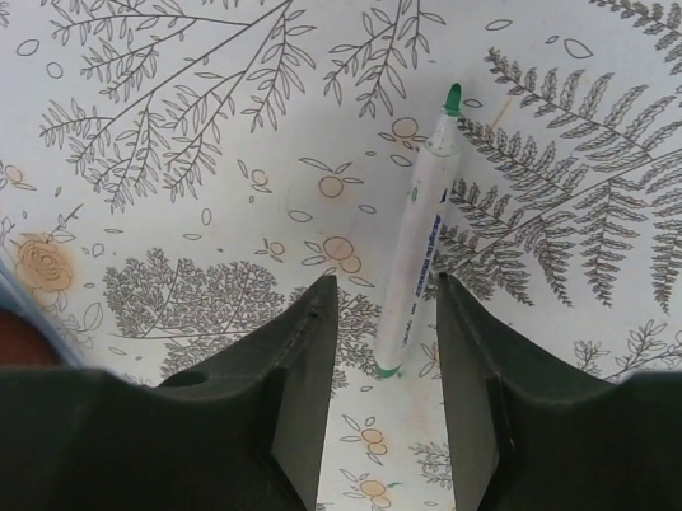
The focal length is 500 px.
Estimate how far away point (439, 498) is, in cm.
23.2
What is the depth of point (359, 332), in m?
0.198
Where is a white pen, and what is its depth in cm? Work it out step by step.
Position in the image: (438, 158)
Opposite edges: (400, 226), (438, 234)
Size in the image = √((438 - 400)² + (234 - 226)²) = 39 px
True size ≈ 1.3 cm
Distance from the camera = focal length × true size / size in the image = 500 × 1.3 / 39 = 16.7 cm
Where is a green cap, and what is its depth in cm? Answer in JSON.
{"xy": [456, 94], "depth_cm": 14.7}
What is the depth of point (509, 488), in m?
0.064
